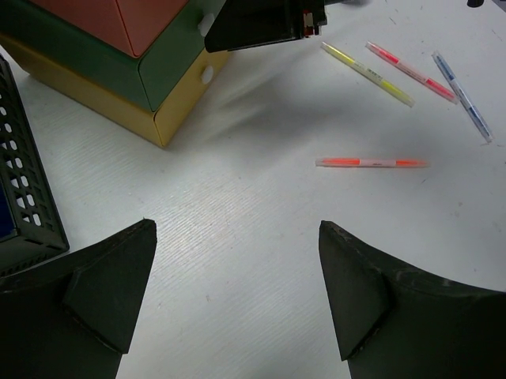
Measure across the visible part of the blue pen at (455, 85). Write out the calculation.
Physical size ≈ 15.5 cm
Edge pixels: (434, 52), (491, 140)
Apparent size = sqrt((491 - 434)^2 + (140 - 52)^2) = 105 px
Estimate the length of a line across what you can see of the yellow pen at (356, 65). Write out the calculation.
Physical size ≈ 15.5 cm
Edge pixels: (322, 43), (414, 104)
Apparent size = sqrt((414 - 322)^2 + (104 - 43)^2) = 110 px
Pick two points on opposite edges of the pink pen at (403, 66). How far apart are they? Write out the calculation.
Physical size ≈ 15.2 cm
Edge pixels: (367, 44), (457, 100)
Apparent size = sqrt((457 - 367)^2 + (100 - 44)^2) = 106 px
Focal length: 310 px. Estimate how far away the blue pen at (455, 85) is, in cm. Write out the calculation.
Depth = focal length * physical size / apparent size = 310 * 15.5 / 105 = 45.8 cm
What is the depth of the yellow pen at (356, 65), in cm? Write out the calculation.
Depth = focal length * physical size / apparent size = 310 * 15.5 / 110 = 43.7 cm
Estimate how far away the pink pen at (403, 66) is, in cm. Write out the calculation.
Depth = focal length * physical size / apparent size = 310 * 15.2 / 106 = 44.5 cm
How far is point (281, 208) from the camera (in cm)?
36.1
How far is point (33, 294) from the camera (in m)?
0.066
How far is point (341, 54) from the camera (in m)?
0.436
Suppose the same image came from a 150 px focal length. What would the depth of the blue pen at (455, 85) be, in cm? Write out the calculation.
Depth = focal length * physical size / apparent size = 150 * 15.5 / 105 = 22.1 cm
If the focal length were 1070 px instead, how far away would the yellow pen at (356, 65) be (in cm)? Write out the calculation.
Depth = focal length * physical size / apparent size = 1070 * 15.5 / 110 = 150.8 cm
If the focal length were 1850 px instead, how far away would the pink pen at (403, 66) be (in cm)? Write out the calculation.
Depth = focal length * physical size / apparent size = 1850 * 15.2 / 106 = 265.3 cm
